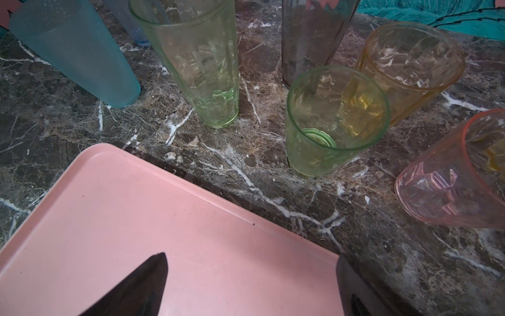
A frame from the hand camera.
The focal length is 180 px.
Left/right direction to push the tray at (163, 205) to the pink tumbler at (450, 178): right.
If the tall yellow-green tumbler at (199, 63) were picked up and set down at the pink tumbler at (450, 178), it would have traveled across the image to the right.
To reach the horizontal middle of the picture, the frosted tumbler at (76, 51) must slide right.
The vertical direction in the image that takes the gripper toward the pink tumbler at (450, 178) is up.
